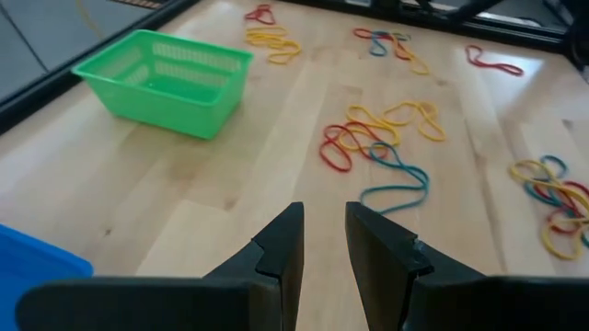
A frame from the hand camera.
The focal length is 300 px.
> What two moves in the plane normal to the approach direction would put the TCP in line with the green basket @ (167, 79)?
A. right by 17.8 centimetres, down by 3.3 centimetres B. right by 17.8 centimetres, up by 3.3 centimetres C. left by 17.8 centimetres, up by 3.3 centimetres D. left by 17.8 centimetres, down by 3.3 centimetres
C.
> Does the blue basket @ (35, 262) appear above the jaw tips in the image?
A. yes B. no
B.
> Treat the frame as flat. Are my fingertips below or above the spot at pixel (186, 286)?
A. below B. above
B.
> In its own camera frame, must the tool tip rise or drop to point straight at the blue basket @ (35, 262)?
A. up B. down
B.
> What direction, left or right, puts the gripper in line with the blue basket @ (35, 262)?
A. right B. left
B.
